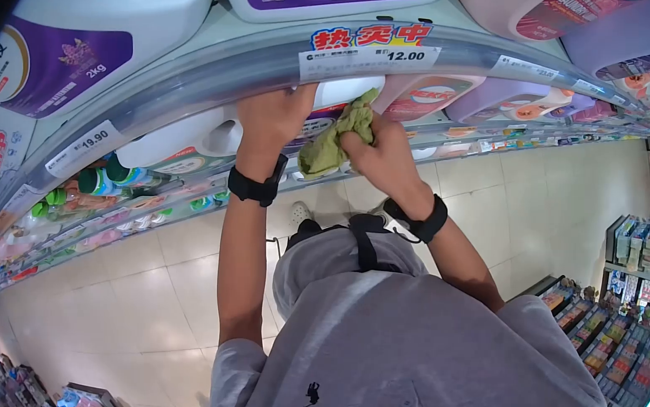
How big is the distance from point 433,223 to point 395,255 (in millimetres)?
179

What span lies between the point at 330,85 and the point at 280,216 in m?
1.211

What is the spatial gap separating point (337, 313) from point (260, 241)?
13.3 centimetres

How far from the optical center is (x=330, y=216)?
58.25 inches

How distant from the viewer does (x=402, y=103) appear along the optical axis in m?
0.386

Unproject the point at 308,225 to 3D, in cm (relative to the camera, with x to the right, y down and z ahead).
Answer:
(-8.5, 11.5, 132.1)

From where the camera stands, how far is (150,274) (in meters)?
1.320

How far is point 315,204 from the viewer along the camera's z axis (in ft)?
4.717

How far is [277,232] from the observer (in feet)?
4.736

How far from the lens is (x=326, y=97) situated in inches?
11.23

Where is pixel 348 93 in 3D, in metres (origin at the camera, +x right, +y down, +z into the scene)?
(0.027, -0.137, 0.299)

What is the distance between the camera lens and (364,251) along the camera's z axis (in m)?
0.427

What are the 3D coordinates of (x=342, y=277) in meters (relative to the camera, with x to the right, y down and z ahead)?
(0.025, 0.108, 0.364)

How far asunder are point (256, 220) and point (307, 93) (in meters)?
0.158

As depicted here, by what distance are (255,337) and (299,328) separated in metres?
0.083

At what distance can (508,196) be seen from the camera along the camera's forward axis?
1612mm

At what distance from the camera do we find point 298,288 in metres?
0.421

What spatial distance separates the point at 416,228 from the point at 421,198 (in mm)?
42
